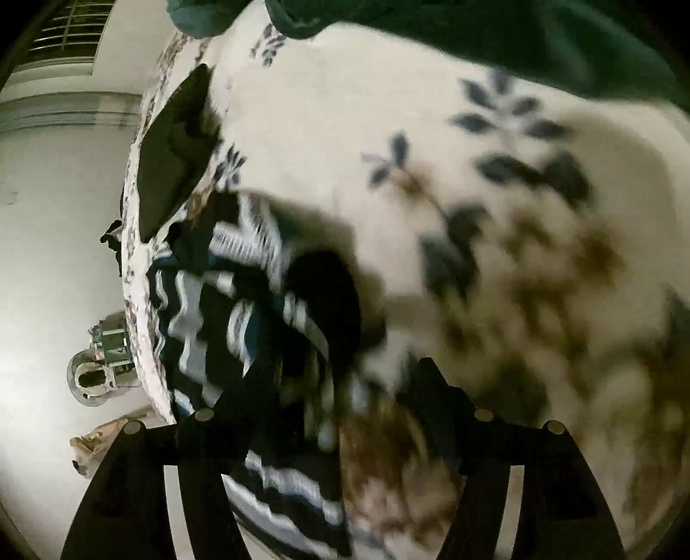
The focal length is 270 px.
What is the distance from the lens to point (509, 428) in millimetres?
65

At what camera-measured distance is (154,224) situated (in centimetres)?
37.1

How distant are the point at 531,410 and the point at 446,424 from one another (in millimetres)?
75

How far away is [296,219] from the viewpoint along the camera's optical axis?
193mm

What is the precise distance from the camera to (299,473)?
0.502 feet

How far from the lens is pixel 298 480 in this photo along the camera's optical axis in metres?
0.154

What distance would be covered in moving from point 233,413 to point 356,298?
0.109 metres

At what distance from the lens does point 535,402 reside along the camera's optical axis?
0.105 m

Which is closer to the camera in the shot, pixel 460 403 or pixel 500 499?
pixel 500 499

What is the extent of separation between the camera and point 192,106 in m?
0.262

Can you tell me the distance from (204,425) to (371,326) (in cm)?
11.5

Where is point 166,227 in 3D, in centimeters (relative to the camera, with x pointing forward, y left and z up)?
(38.3, 33.7, 11.9)

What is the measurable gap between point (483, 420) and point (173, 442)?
94 millimetres

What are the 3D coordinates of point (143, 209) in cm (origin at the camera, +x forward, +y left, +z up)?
(37.8, 40.6, 16.3)

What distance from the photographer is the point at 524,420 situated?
10.8cm

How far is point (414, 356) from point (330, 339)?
5.0 cm

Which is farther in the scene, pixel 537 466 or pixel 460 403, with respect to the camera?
pixel 460 403

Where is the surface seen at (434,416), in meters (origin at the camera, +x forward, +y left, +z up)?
(0.078, -0.026, -0.040)

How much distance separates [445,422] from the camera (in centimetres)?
7.3
